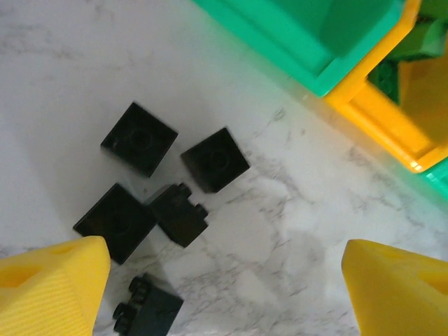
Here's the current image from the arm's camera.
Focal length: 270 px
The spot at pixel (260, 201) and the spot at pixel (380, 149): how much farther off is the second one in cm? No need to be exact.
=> 6 cm
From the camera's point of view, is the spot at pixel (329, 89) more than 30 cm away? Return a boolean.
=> false
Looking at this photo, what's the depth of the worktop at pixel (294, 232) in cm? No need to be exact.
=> 22 cm
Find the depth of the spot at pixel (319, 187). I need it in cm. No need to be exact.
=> 23 cm
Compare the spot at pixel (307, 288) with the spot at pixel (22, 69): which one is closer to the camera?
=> the spot at pixel (22, 69)
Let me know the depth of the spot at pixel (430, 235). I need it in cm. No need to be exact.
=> 29 cm
